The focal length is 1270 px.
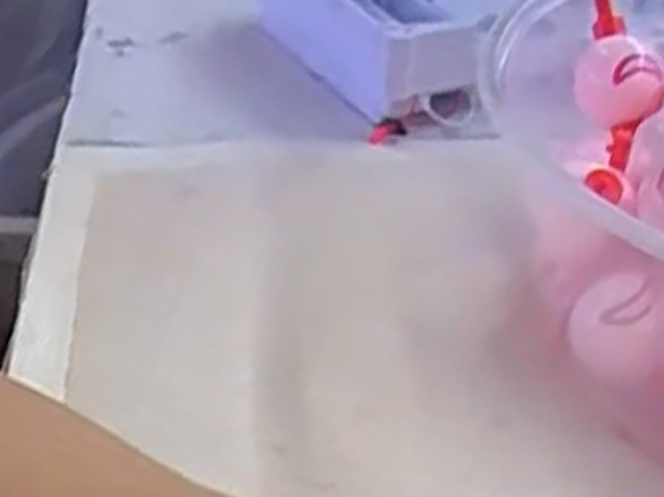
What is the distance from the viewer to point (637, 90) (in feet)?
1.482

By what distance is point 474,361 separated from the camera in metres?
0.428

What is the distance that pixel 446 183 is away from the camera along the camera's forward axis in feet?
1.672

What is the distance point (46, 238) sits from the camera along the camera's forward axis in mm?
487

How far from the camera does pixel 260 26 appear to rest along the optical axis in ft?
2.172

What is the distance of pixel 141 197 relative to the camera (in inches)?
19.93

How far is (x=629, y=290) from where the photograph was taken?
0.365 m

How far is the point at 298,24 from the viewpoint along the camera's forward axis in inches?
25.30

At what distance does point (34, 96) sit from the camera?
1.171 meters
